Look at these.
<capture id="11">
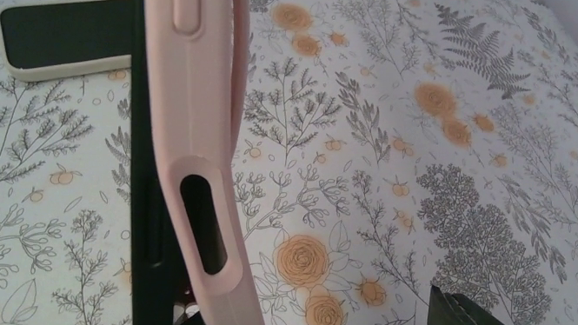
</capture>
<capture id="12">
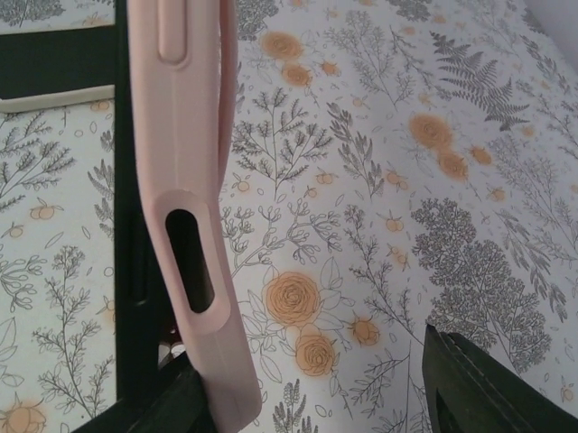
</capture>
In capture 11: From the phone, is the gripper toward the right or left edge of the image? right
